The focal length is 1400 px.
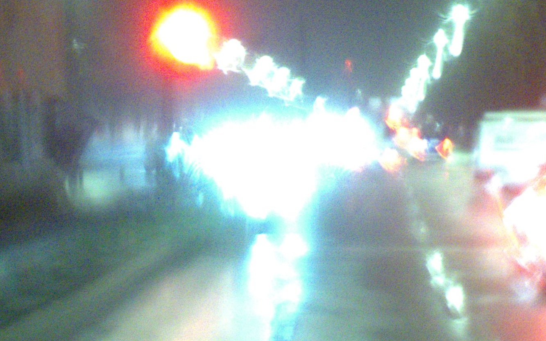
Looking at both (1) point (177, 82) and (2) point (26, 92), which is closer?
(2) point (26, 92)

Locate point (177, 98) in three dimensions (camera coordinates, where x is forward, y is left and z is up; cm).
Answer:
(2361, 161, 120)

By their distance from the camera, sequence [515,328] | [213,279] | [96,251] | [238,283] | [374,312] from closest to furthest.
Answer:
1. [515,328]
2. [374,312]
3. [238,283]
4. [213,279]
5. [96,251]

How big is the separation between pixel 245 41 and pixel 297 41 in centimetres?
235

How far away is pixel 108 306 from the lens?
1189cm

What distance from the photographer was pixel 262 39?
6059 cm

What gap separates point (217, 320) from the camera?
474 inches

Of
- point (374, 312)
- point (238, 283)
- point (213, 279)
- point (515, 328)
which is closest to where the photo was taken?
point (515, 328)

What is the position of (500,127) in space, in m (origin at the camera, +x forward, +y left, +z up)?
(35.31, -5.73, 1.08)

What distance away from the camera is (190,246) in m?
18.3

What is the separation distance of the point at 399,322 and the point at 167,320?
1.95 meters

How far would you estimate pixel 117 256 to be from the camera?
17224 mm

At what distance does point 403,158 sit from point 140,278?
47.7m

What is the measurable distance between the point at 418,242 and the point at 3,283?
8.99 metres

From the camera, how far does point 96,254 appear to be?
54.3ft

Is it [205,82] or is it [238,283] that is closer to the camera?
[238,283]

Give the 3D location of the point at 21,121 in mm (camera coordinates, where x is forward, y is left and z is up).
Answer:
(14527, 2597, 502)

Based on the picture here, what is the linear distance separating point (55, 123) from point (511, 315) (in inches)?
249

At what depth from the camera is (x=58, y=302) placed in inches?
468

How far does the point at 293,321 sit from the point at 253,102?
45.5 metres

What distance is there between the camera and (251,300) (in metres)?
13.4

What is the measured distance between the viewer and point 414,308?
42.0 feet

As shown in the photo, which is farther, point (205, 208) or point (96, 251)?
point (205, 208)
